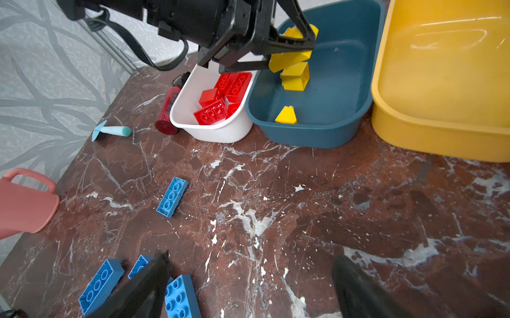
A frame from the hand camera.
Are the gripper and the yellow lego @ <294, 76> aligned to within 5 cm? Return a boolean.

False

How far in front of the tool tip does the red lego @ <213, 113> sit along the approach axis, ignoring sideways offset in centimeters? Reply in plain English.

The approach depth from the fingertips to the red lego @ <213, 113> is about 30.1 cm.

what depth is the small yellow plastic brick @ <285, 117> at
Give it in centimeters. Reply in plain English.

From the lens, the small yellow plastic brick @ <285, 117> is about 27.2 cm away.

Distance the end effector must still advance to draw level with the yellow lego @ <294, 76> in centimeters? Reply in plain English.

The remaining forward travel before the fingers are even with the yellow lego @ <294, 76> is 27.0 cm.

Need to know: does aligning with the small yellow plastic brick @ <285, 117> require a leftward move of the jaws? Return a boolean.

False

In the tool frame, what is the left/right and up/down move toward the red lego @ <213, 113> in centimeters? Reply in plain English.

Relative to where the gripper currently aims, the red lego @ <213, 113> lies 6.6 cm to the left and 0.4 cm up.

